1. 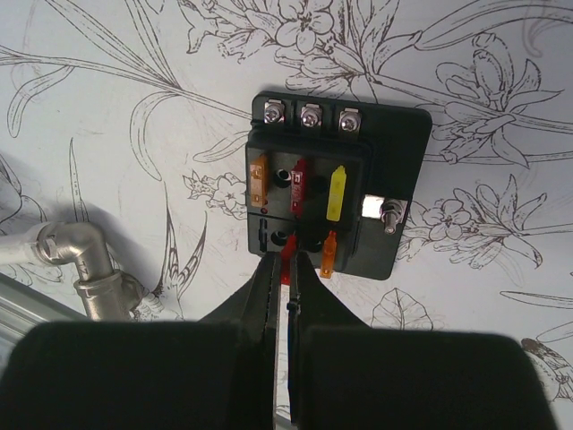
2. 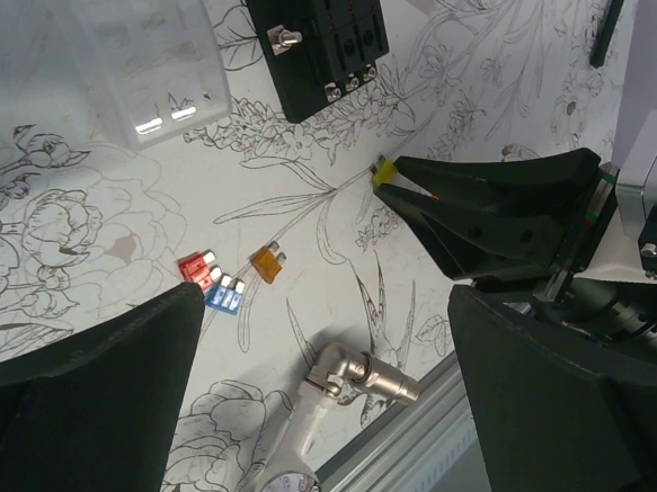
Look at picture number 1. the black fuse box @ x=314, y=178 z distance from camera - 13.9 cm
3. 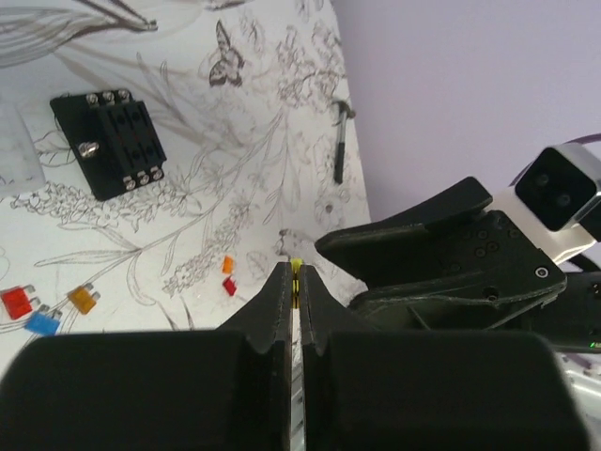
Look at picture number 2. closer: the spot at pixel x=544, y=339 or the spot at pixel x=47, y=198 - the spot at pixel x=544, y=339
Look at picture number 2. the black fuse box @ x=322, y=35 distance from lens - 21.2 cm
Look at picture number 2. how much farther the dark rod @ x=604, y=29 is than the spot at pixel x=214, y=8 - 28.1 cm
